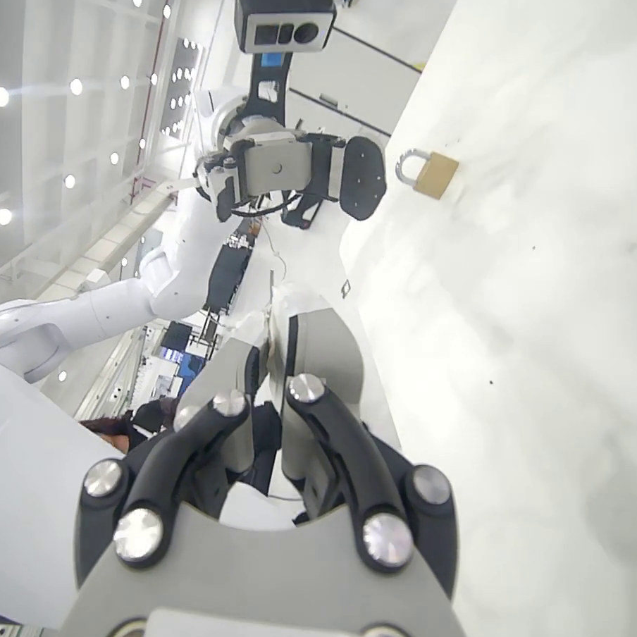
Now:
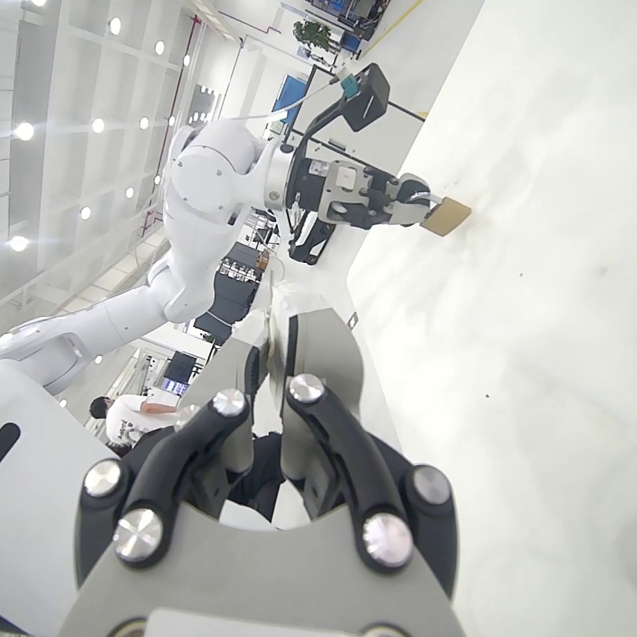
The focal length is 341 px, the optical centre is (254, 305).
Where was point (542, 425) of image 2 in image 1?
[553, 422]
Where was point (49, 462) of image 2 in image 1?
[30, 456]
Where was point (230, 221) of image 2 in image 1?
moved
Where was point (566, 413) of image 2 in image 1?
[581, 410]
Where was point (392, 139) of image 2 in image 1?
[387, 94]
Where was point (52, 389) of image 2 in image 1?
[32, 377]
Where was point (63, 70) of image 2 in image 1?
[36, 28]
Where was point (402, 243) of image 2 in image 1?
[396, 210]
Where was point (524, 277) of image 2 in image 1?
[537, 251]
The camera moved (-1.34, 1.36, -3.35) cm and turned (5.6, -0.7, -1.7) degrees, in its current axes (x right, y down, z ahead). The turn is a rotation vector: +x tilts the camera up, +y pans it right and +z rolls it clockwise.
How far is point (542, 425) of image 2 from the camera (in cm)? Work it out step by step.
Same point in image 1: (553, 422)
Lens distortion: too large to triangulate
Depth ≈ 21.6 cm
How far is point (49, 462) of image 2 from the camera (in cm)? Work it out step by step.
Same point in image 1: (30, 456)
Lens distortion: too large to triangulate
Depth ≈ 40.3 cm
